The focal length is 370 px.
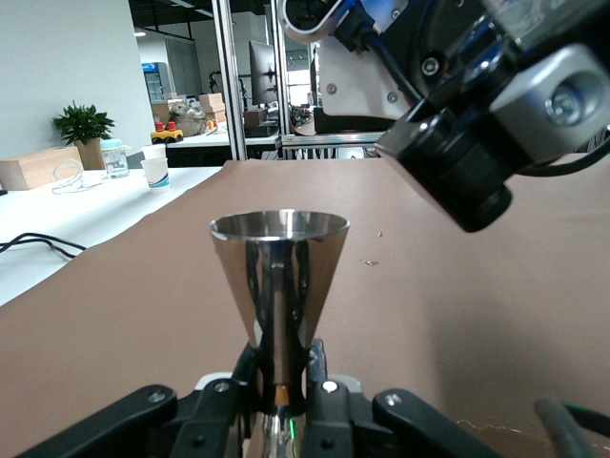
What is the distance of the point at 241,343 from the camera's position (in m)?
0.375

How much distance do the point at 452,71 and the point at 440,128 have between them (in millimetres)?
62

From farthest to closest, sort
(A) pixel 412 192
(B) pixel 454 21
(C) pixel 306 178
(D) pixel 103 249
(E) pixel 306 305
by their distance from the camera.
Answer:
(C) pixel 306 178, (A) pixel 412 192, (D) pixel 103 249, (B) pixel 454 21, (E) pixel 306 305

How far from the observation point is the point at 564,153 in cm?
13.7

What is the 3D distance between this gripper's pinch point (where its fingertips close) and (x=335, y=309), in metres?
0.262

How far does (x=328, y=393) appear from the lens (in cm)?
11.5

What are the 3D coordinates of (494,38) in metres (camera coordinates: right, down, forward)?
(0.078, -0.082, 0.154)

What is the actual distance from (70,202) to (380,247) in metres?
0.820

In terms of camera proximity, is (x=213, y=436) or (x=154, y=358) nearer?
(x=213, y=436)

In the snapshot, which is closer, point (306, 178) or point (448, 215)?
point (448, 215)

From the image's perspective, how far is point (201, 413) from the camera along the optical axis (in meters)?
0.100

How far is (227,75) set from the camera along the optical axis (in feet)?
3.703

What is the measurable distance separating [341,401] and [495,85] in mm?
132

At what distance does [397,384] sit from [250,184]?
2.415 ft

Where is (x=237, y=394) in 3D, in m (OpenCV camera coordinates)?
(-0.022, 0.051, 0.115)

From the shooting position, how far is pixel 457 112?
6.20 inches

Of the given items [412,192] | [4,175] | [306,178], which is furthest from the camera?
[4,175]

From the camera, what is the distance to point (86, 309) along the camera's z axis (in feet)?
1.483

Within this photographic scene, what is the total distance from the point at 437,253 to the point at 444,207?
39.3 centimetres

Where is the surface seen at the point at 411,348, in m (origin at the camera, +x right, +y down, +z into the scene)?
(0.099, 0.110, 0.352)

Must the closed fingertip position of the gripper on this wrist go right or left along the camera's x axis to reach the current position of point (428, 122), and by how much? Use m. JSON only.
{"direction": "right", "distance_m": 0.062}

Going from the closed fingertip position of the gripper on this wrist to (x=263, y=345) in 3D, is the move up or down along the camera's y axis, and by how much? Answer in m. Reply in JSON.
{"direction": "up", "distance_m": 0.024}

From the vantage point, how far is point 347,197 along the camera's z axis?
0.817 meters

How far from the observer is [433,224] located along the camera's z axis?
0.637 meters

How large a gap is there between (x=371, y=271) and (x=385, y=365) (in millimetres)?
180

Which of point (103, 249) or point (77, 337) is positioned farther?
point (103, 249)

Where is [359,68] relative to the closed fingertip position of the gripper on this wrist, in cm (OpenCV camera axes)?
(4.3, -16.5, 6.4)
